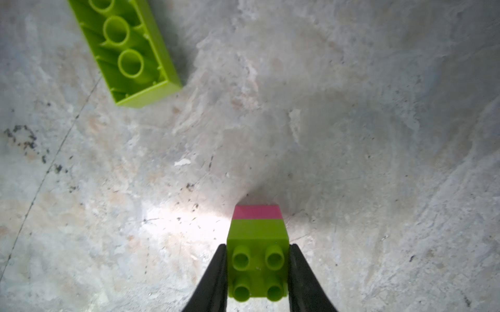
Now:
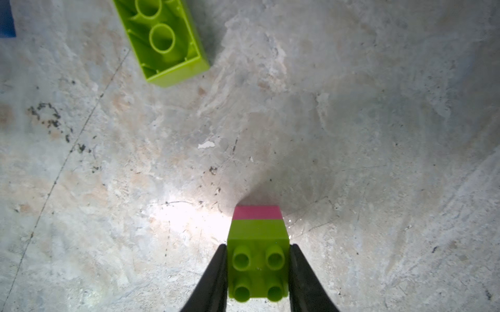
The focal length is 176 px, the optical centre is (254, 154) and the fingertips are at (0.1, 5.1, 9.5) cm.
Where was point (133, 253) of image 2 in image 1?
[113, 271]
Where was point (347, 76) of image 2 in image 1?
[317, 92]
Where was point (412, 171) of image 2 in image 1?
[386, 183]
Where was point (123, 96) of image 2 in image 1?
[99, 117]
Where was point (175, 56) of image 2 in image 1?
[146, 79]
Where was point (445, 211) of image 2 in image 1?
[420, 220]
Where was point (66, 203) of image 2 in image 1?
[44, 223]
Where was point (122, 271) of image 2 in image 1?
[102, 290]
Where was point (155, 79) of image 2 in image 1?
[125, 102]
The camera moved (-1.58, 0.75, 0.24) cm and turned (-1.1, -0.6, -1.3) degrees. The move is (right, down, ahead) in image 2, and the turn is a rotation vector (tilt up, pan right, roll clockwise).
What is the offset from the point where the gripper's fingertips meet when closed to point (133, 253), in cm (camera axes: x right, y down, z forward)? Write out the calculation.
Same point in image 1: (113, 271)
Lens distortion: small
Without the rotation = (113, 271) rotated by (1.1, 0.6, 1.3) degrees = (115, 262)
Shift in x = 115 - 133 = -18 px
Pixels from centre = 115 - 254 = -139 px
Depth = (focal length * move right - pixels from centre * move ahead) / shift = (176 * (-1.58) - (-139) * 0.24) / (-18) = (-278.08 - (-33.36)) / (-18) = -244.72 / (-18) = 13.6 cm
Right of the camera ≈ -9.4 cm
Down from the camera ≈ 7.2 cm
From the fingertips = (right, down, depth) - fingertips = (-9.4, 7.2, 13.6) - (0.1, 5.1, 9.5) = (-9.5, 2.1, 4.1) cm
Between the fingers? no
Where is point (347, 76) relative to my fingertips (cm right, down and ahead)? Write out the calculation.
Same point in image 1: (317, 92)
Lens distortion: small
Without the rotation = (317, 92) rotated by (1.1, 0.6, 1.3) degrees = (321, 89)
Shift in x = 321 - 347 = -26 px
Pixels from centre = 321 - 254 = 67 px
Depth = (focal length * move right - pixels from centre * move ahead) / shift = (176 * (-1.58) - 67 * 0.24) / (-26) = (-278.08 - 16.08) / (-26) = -294.16 / (-26) = 11.3 cm
Right of the camera ≈ 5.9 cm
Down from the camera ≈ -4.7 cm
From the fingertips = (right, down, depth) - fingertips = (5.9, -4.7, 11.3) - (0.1, 5.1, 9.5) = (5.8, -9.8, 1.8) cm
Between the fingers? no
